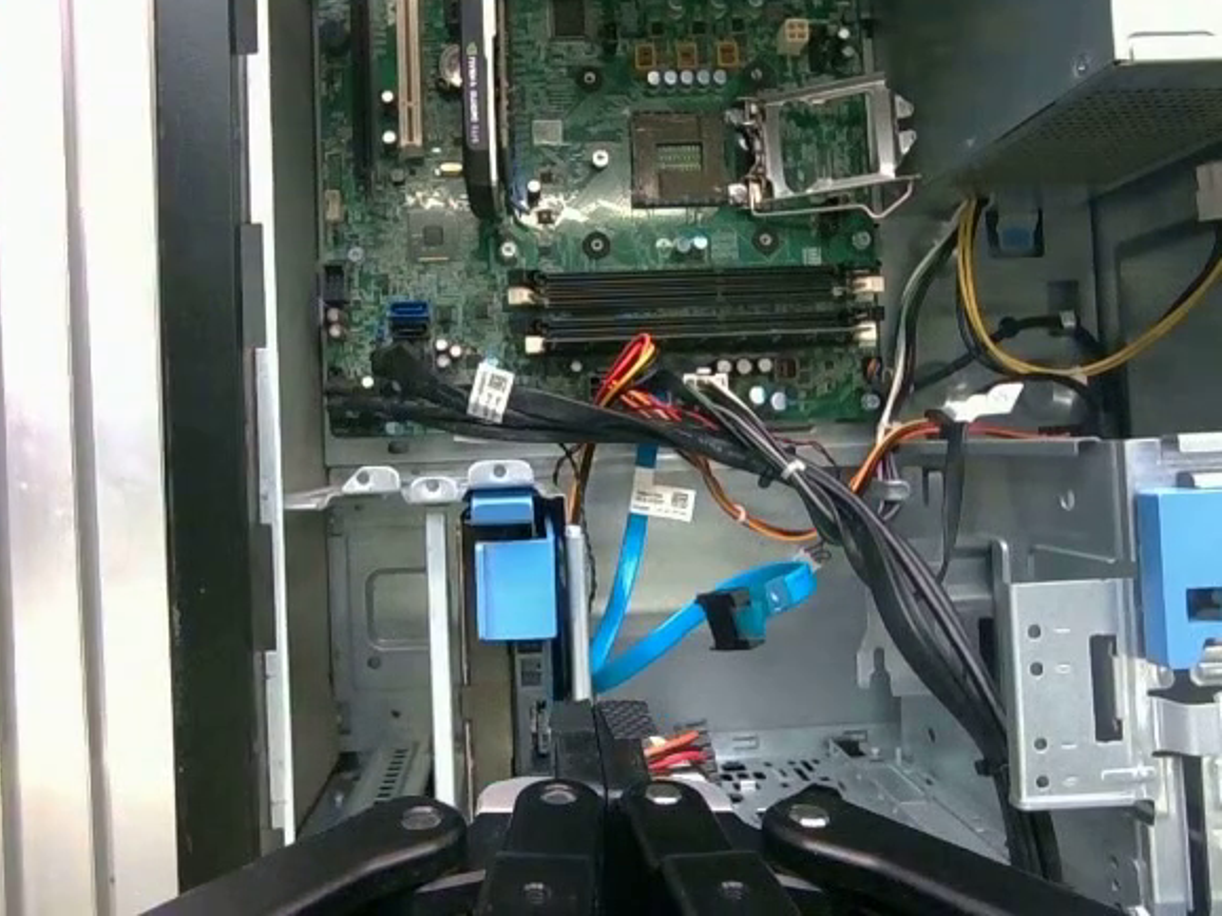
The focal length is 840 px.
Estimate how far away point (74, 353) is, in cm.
37.9
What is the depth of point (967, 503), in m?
0.304
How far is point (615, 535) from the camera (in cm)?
37.7
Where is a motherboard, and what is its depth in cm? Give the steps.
Pixel: (604, 123)
Edge pixels: (321, 164), (895, 164)
Size in pixels = 895 - 321 = 574 px
Real size ~ 24.5 cm
Depth = focal length * real size / size in pixels = 840 * 24.5 / 574 = 35.9 cm
